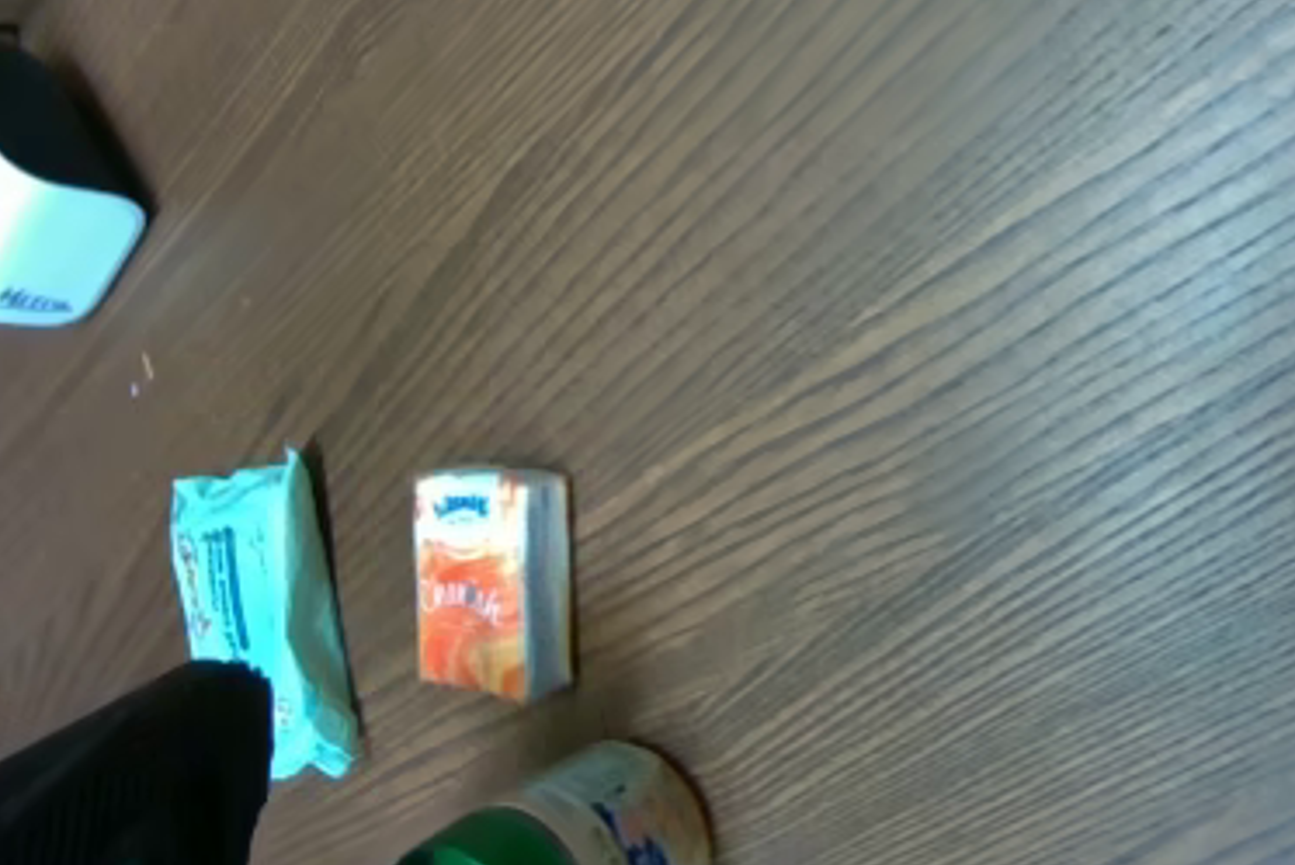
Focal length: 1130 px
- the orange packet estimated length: 76 mm
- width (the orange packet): 54 mm
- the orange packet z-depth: 382 mm
